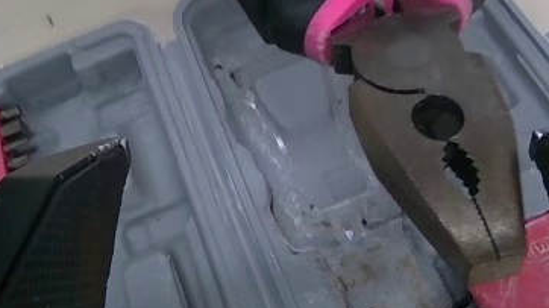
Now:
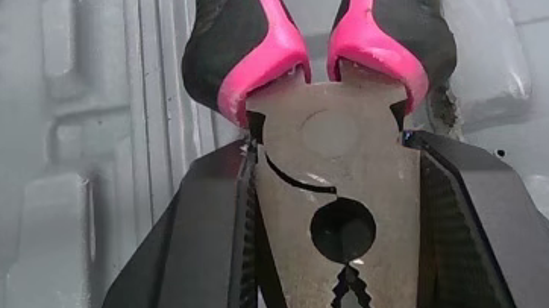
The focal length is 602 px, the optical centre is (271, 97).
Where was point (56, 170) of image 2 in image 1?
[140, 258]
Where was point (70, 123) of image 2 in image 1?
[136, 225]
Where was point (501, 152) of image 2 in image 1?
hidden
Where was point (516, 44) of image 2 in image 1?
hidden
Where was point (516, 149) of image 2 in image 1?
hidden
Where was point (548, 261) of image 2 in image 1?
on the gripper
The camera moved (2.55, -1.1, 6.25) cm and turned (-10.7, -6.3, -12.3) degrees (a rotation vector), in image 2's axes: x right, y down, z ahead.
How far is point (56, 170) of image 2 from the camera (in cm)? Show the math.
Same point in image 1: (140, 258)
Lens distortion: small
Corrected for the turn = (140, 258) rotated by (10.7, 6.3, 12.3) degrees = (192, 118)
Parallax in x = 192 - 56 = 136 px
Pixels from centre = 192 - 271 = -79 px
Depth = (focal length * move right - pixels from centre * move ahead) / parallax = (602 * 2.55 - (-79) * 6.25) / 136 = (1535.1 - (-493.75)) / 136 = 2028.85 / 136 = 14.9 cm
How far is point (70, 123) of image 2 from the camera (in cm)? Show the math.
Same point in image 1: (136, 225)
Lens distortion: small
Corrected for the turn = (136, 225) rotated by (10.7, 6.3, 12.3) degrees = (194, 87)
Parallax in x = 194 - 70 = 124 px
Pixels from centre = 194 - 271 = -77 px
Depth = (focal length * move right - pixels from centre * move ahead) / parallax = (602 * 2.55 - (-77) * 6.25) / 124 = (1535.1 - (-481.25)) / 124 = 2016.35 / 124 = 16.3 cm
